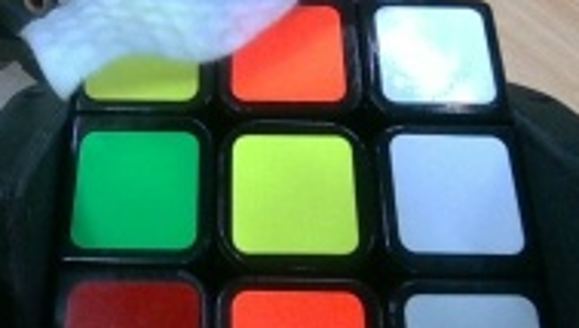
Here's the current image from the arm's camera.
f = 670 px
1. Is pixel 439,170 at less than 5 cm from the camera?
no
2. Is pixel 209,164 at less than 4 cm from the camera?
no
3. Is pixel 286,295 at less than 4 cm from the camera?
no
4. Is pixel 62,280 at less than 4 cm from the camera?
no
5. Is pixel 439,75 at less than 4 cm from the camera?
no
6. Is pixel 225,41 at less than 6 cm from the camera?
no
